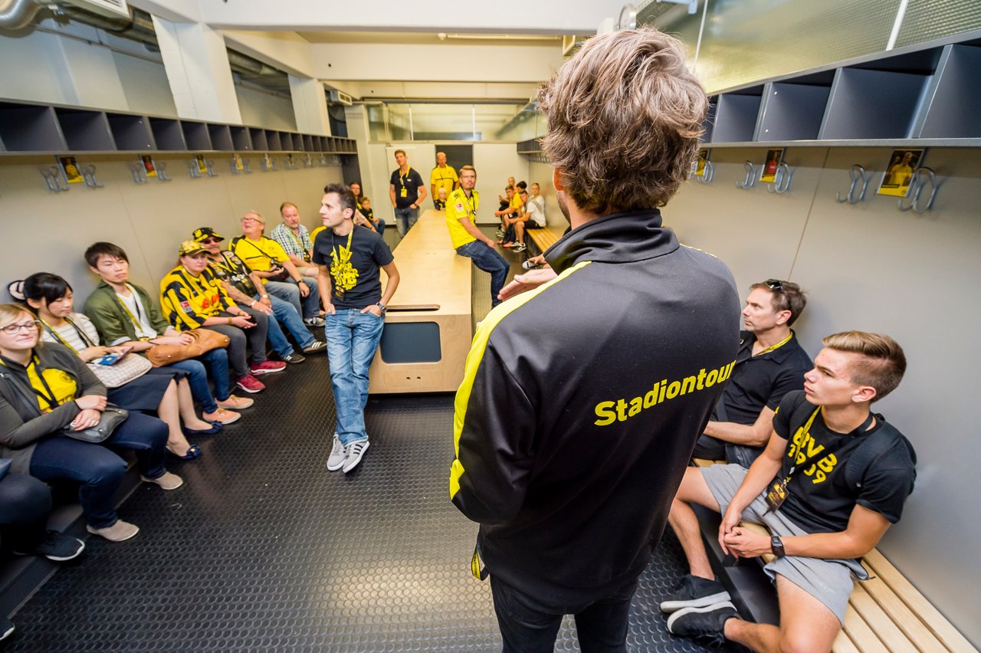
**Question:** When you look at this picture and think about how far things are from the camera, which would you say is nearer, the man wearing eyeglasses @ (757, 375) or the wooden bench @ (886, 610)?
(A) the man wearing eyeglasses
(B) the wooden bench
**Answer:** (B)

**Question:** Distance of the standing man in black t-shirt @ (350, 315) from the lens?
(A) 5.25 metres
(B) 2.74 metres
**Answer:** (B)

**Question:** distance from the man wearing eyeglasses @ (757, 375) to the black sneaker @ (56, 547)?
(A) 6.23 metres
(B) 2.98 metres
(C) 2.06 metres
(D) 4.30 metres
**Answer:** (B)

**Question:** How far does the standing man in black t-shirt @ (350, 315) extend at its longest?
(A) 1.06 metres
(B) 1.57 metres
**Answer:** (B)

